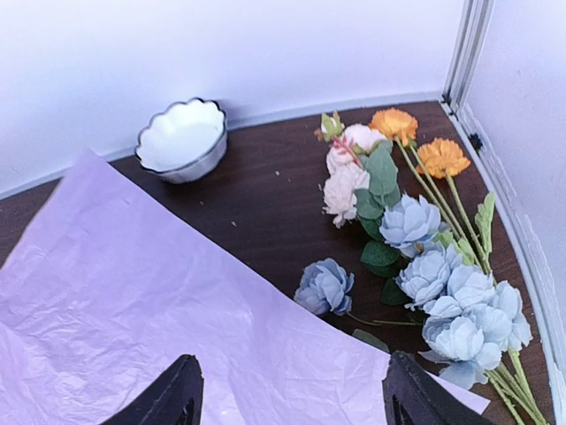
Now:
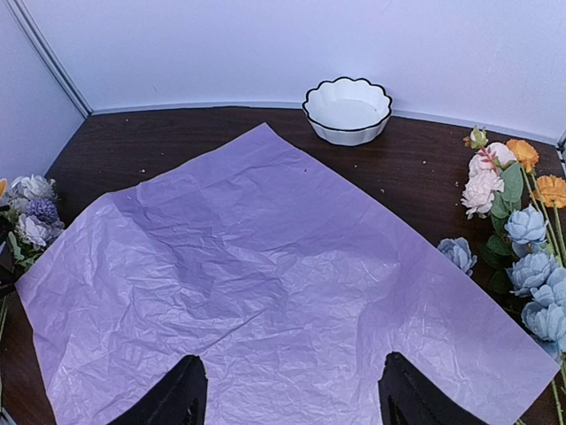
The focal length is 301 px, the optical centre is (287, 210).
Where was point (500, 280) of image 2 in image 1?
[394, 290]
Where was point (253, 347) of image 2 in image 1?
hidden
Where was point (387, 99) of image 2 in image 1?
[221, 114]
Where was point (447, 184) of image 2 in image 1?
[309, 191]
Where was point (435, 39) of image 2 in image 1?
[256, 29]
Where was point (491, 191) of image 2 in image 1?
[352, 192]
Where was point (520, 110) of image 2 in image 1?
[385, 73]
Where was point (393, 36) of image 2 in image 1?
[208, 43]
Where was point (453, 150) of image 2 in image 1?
[310, 146]
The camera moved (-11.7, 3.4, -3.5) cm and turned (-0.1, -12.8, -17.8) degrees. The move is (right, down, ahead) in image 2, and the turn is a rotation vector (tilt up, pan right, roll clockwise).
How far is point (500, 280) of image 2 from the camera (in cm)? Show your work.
Match in image 1: (394, 290)
Lens distortion: too large to triangulate
Estimated depth ~ 28.9 cm
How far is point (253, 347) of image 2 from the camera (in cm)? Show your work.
Match in image 1: hidden, so can't triangulate
Estimated depth ~ 31.1 cm
